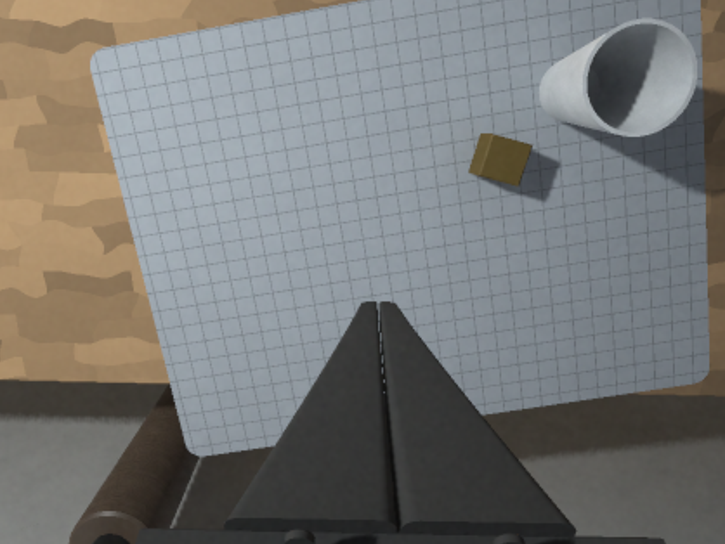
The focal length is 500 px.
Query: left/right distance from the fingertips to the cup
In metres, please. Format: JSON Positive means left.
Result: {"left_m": -0.211}
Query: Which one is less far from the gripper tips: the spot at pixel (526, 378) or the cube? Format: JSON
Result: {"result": "cube"}
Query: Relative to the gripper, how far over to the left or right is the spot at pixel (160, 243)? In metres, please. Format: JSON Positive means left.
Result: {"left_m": 0.178}
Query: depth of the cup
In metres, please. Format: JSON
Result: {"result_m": 0.401}
